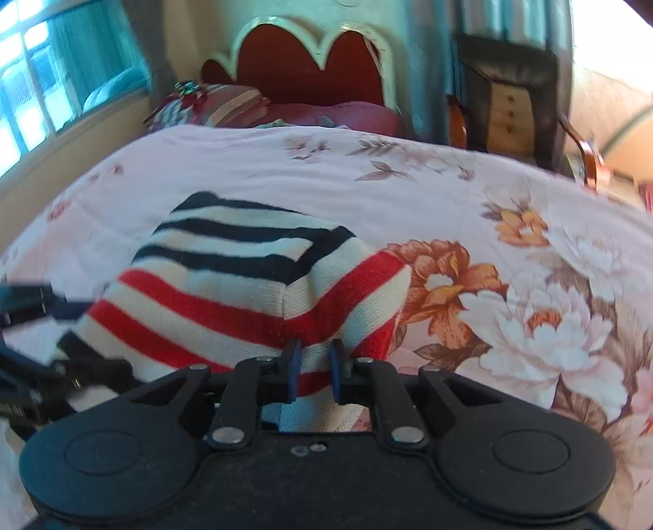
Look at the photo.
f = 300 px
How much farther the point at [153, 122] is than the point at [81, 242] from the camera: 103.8cm.
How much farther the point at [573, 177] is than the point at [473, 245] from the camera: 65.1cm.
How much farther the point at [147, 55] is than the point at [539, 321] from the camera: 110.3cm.
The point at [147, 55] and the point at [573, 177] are 236.8cm apart.
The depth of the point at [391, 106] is 133.8cm.
